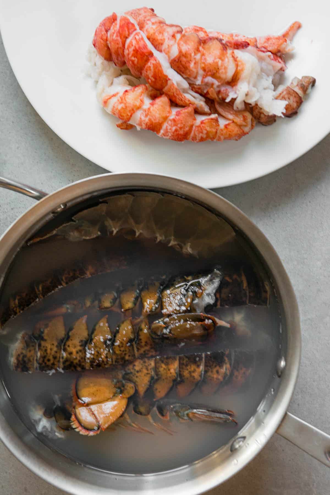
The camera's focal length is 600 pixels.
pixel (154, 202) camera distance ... 41.5 cm.
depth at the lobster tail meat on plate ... 45.8 cm.
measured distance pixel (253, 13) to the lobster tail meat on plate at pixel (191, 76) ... 7.7 cm.
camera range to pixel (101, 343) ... 42.1 cm.
